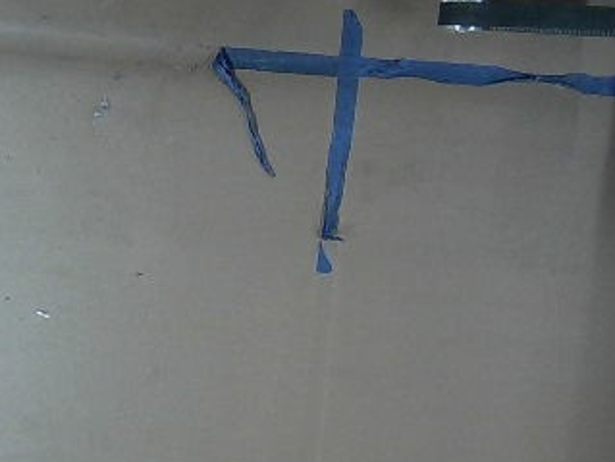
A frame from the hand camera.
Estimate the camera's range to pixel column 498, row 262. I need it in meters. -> 0.462
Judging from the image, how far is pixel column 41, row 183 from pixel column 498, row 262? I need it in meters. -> 0.231
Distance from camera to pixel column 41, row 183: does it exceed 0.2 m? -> yep
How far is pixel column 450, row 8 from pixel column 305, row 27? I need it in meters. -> 0.073
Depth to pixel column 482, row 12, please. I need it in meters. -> 0.393
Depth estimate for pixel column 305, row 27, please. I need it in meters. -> 0.435
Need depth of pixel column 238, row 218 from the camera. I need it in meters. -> 0.445
